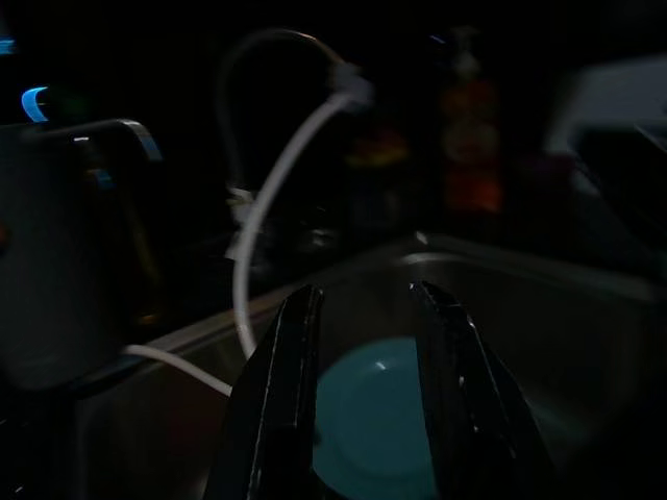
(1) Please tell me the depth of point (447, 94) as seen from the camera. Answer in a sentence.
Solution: The depth of point (447, 94) is 62.8 centimetres.
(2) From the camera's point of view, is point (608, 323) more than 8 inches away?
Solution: Yes.
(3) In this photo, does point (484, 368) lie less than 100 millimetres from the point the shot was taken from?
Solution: Yes.
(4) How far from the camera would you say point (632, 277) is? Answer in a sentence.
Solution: The depth of point (632, 277) is 44.0 centimetres.
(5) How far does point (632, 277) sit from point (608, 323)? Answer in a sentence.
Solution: The real-world distance between point (608, 323) and point (632, 277) is approximately 5.4 centimetres.
